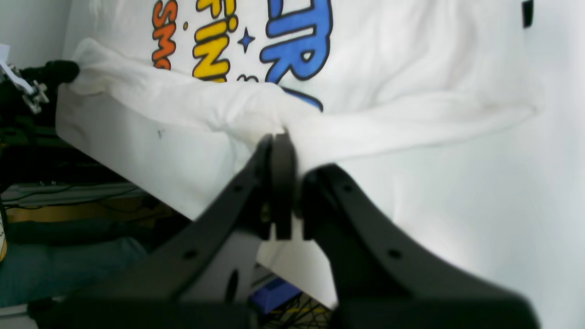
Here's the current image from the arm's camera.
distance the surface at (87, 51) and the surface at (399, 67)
approx. 61.4 centimetres
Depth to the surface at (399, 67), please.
approx. 20.2 centimetres
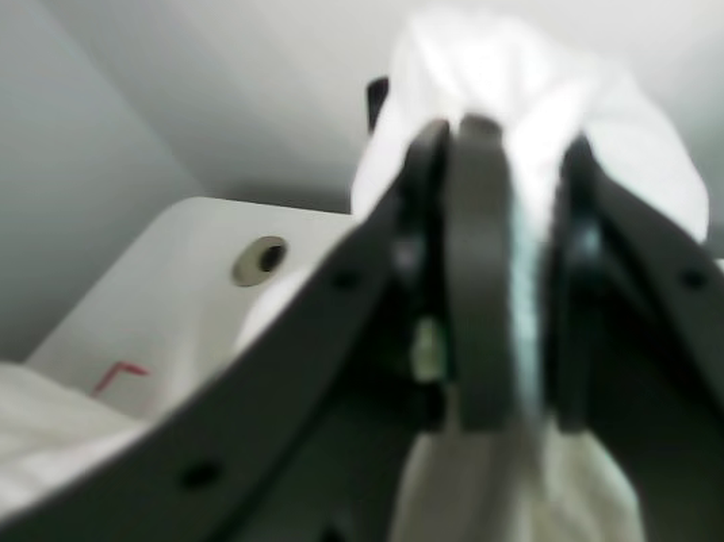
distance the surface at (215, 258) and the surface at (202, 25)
approx. 26.0 centimetres
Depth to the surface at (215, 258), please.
approx. 89.1 centimetres
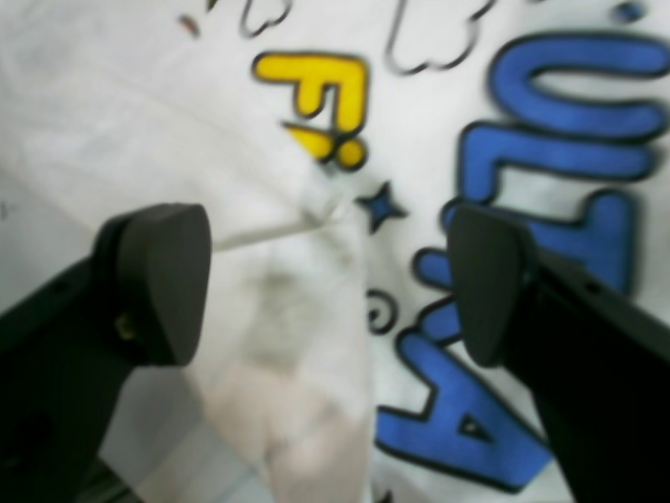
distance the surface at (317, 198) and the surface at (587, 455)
approx. 16.5 centimetres
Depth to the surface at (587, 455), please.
approx. 6.4 centimetres
